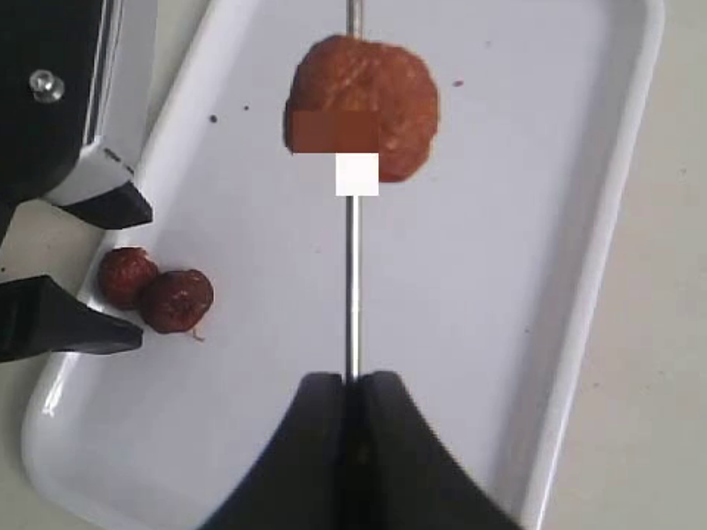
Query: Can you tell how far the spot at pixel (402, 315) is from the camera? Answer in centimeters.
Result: 26.9 centimeters
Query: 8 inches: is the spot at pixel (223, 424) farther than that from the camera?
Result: Yes
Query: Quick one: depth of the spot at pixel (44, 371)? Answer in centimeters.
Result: 29.8 centimeters
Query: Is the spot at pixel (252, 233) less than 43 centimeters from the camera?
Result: Yes
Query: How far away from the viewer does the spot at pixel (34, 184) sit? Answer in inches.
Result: 6.1 inches
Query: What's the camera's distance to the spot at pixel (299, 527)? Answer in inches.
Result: 3.0 inches
